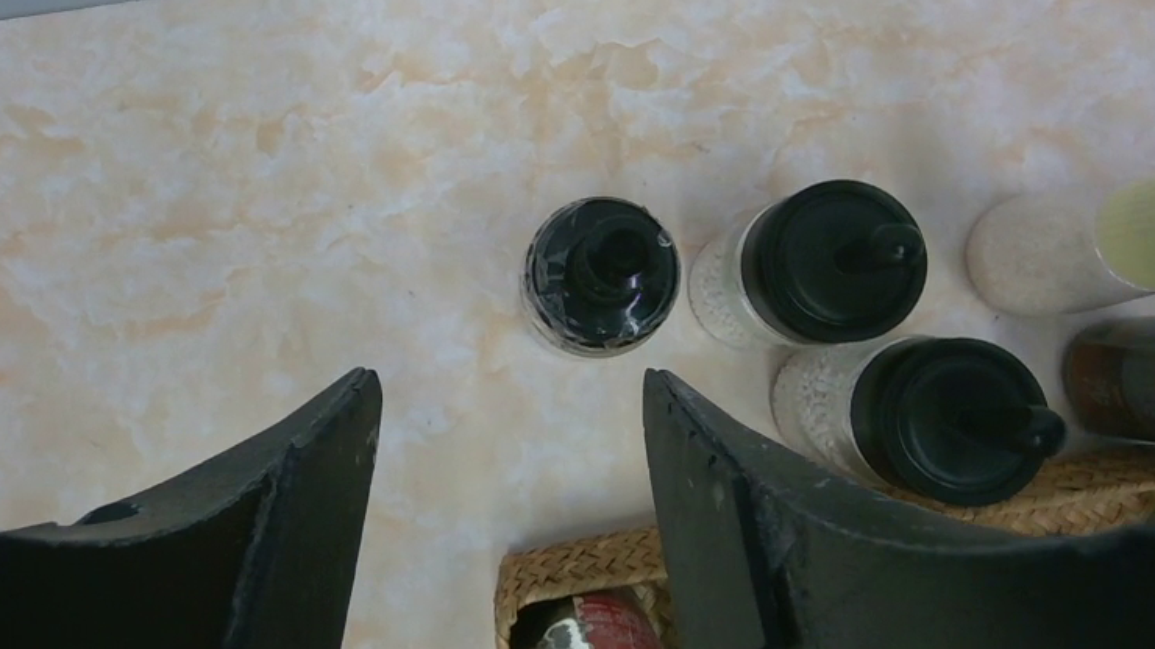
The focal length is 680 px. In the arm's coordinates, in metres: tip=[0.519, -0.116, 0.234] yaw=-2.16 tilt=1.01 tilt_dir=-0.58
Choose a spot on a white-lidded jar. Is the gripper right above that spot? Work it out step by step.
White-lidded jar: at (1060, 244)
Going straight down, the gripper lands at: (516, 394)
Error right in the image ~ 0.245 m
Error up in the image ~ 0.067 m
Image right, in the arm's axes = (cos(yaw), sin(yaw)) = (cos(-2.16), sin(-2.16)) = (-0.556, -0.831)
Image up, in the arm's axes = (-sin(yaw), cos(yaw)) = (0.831, -0.556)
Move = error right * image right + error up * image up = 0.245 * (-0.556, -0.831) + 0.067 * (0.831, -0.556) = (-0.081, -0.241) m
Target = tip + move = (0.519, -0.116) + (-0.081, -0.241) = (0.438, -0.357) m
Distance to move = sqrt((-0.081)**2 + (-0.241)**2) = 0.254 m
Lined up (within 0.02 m)? 0.254 >= 0.02, so no
